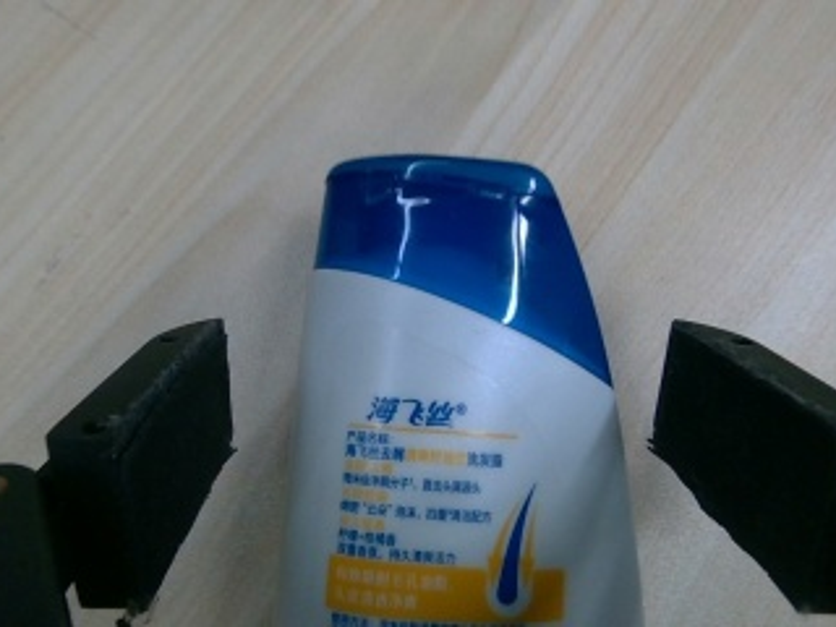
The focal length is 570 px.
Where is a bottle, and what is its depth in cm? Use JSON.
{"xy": [463, 432], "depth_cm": 8.4}
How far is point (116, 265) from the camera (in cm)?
13.2
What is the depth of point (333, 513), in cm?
8.5
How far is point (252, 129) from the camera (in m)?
0.135
